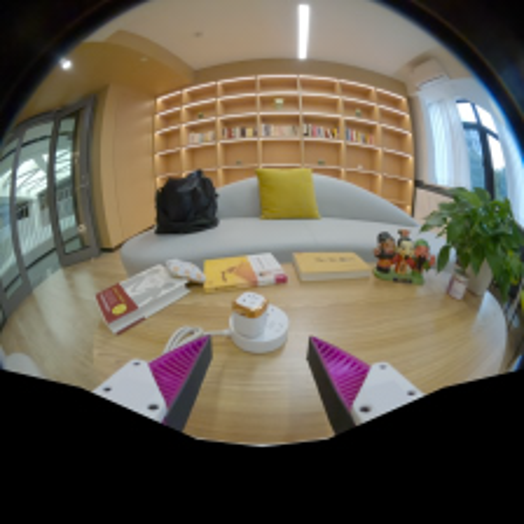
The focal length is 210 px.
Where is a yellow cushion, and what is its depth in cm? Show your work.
Position in the image: (284, 192)
Opposite edges: (259, 194), (311, 191)
Size in the image = √((311 − 259)² + (194 − 191)²) = 52 px
Actual size ≈ 34.5 cm
Depth = focal length × actual size ÷ size in the image = 210 × 34.5 ÷ 52 = 139.3 cm
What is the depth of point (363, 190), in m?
1.371
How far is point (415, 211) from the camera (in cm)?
238.1
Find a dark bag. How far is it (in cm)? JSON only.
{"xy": [188, 204], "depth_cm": 100.3}
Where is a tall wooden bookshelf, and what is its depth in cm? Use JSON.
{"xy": [356, 134], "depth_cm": 225.1}
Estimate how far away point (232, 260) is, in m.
0.582
